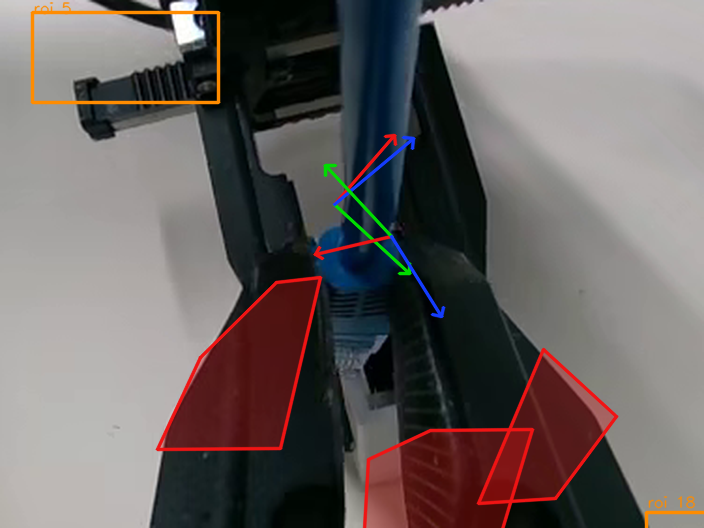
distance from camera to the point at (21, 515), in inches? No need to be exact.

It's roughly 6 in from the lens.

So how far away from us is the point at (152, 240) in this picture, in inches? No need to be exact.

About 7 in from the camera.

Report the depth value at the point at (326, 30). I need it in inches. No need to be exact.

The point at (326, 30) sits about 5 in away.

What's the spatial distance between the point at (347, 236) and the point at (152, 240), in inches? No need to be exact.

I get 5 in.

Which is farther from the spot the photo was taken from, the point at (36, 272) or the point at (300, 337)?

That would be the point at (36, 272).

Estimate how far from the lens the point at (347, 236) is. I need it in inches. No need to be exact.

That's 3 in.

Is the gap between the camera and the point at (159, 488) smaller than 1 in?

No

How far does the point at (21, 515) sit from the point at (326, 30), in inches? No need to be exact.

approx 4 in

